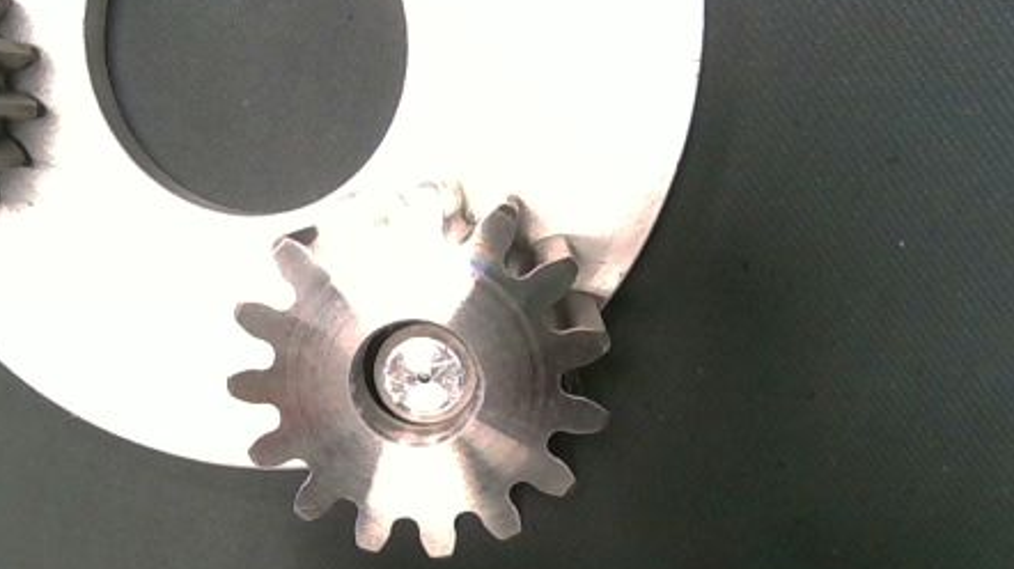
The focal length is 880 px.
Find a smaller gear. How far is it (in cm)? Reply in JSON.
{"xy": [432, 336], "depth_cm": 12.0}
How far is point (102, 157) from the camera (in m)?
0.141
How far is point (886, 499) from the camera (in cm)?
15.2
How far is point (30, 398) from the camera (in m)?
0.159
